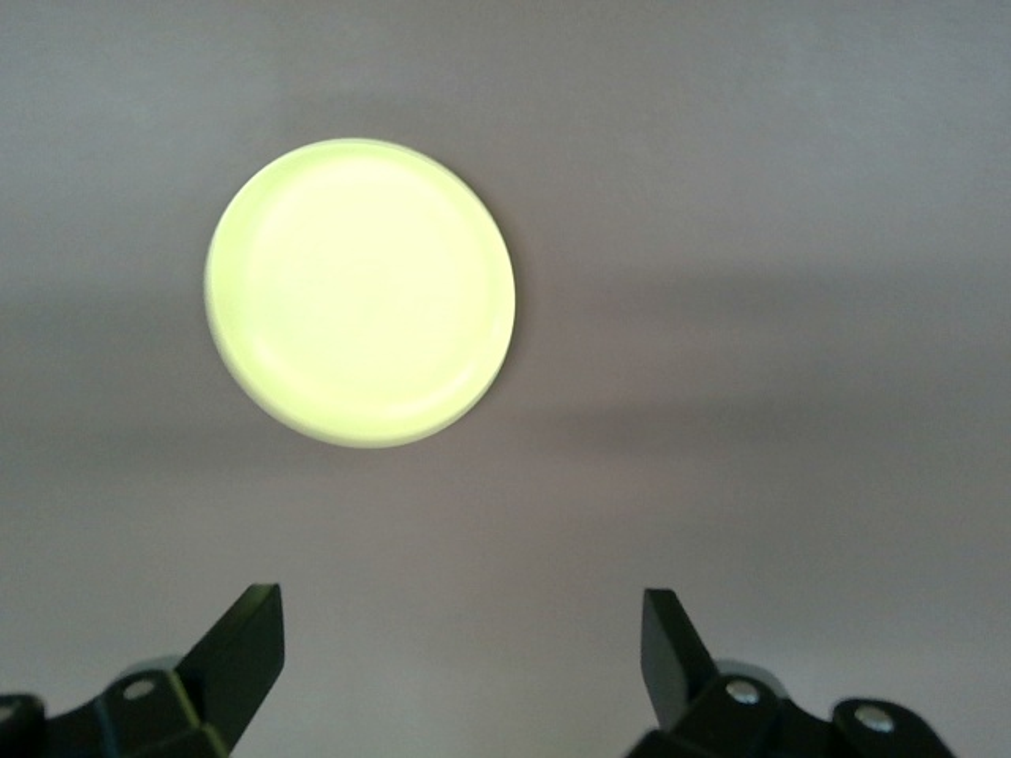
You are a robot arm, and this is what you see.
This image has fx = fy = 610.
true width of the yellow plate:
0.188 m
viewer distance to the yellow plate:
0.382 m
